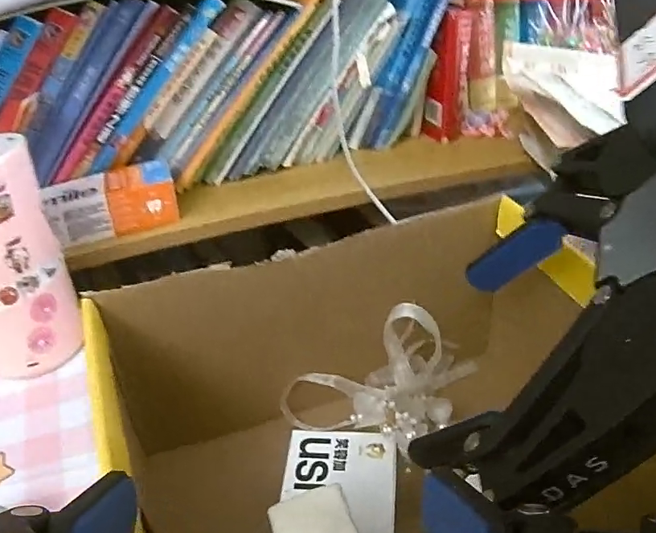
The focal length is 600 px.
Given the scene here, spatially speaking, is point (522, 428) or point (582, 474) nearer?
point (582, 474)

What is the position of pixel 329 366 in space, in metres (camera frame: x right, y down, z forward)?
(0.001, 0.058, 0.348)

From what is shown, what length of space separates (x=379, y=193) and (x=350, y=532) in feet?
1.258

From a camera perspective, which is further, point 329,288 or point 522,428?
point 329,288

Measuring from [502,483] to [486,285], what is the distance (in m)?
0.126

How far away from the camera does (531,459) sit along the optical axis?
0.518ft

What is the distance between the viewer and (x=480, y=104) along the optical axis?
2.034 ft

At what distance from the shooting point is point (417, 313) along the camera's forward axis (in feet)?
0.968

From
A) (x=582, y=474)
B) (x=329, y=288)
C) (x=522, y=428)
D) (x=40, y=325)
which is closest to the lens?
(x=582, y=474)

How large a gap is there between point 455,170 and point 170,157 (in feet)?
0.871

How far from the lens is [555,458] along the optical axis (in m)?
0.149

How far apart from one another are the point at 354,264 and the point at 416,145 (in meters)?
0.329

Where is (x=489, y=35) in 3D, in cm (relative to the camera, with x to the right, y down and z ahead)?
(17.0, -24.4, 58.5)

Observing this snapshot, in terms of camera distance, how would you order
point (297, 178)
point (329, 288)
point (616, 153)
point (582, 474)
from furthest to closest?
point (297, 178), point (329, 288), point (616, 153), point (582, 474)

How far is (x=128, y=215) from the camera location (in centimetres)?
47.8

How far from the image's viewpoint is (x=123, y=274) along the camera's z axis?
50.1 cm

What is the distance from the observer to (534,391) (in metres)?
0.170

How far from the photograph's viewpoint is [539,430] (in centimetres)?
16.1

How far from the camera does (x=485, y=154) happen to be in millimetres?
596

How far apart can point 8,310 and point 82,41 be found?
0.236 metres

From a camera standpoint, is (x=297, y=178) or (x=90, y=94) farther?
(x=297, y=178)

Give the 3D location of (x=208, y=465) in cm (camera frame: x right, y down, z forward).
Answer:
(-6.8, 11.4, 32.7)

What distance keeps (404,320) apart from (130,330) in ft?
0.451
